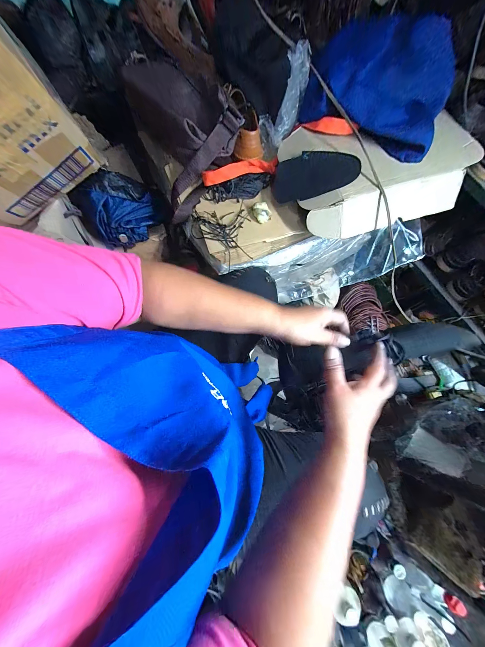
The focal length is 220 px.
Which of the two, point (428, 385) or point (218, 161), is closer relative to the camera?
point (218, 161)

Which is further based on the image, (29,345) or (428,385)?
(428,385)

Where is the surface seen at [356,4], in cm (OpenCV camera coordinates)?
(26.9, -75.0, 51.6)

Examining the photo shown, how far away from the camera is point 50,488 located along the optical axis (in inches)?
5.26

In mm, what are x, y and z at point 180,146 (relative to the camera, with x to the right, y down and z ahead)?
(-123, -353, 437)

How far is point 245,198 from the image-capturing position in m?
0.478

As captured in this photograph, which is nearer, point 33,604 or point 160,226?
point 33,604

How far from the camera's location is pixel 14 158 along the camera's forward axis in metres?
0.307

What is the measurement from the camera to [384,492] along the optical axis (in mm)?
356

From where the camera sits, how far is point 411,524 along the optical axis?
0.453 m

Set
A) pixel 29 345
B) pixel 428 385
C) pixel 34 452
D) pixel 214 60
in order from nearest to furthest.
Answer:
1. pixel 34 452
2. pixel 29 345
3. pixel 214 60
4. pixel 428 385

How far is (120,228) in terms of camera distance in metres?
0.479

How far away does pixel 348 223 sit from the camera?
42.7 cm

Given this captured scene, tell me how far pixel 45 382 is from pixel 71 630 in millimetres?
130

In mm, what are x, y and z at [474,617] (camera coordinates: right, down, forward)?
(704, 893, 665)

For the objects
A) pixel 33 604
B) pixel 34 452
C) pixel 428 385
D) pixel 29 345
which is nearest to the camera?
pixel 33 604

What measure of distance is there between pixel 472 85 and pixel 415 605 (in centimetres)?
117.1

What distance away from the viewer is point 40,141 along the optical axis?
1.018 ft

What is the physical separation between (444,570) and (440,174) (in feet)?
2.467

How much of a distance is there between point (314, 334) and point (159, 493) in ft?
0.826

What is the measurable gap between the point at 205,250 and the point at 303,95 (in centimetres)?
36.1

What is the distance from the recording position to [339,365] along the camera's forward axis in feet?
0.962

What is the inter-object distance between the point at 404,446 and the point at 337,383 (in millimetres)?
362
